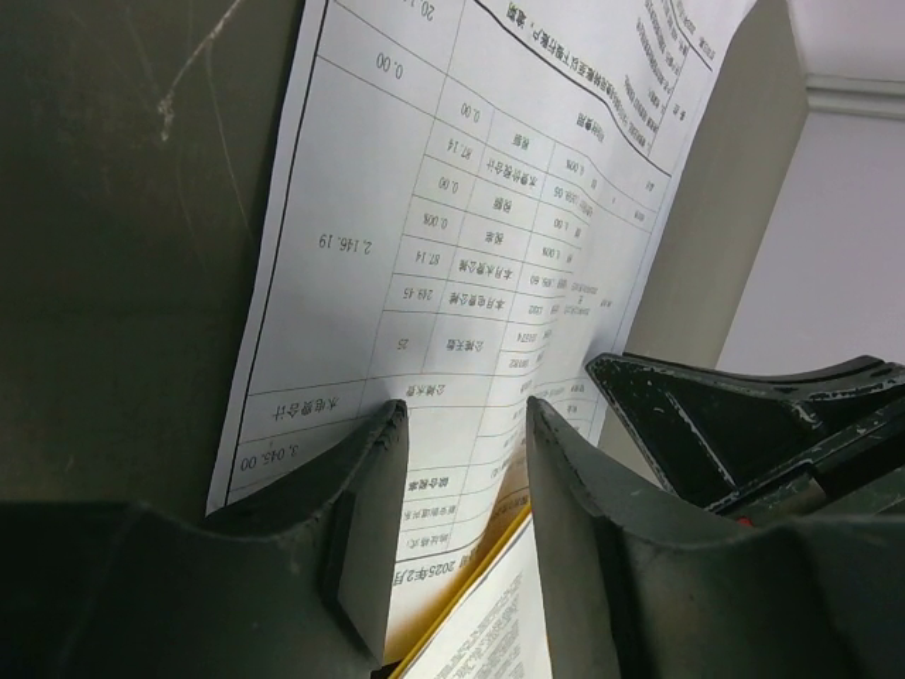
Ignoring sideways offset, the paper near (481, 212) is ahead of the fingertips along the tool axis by 4.1 cm.
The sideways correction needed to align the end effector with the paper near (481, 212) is 0.5 cm right.
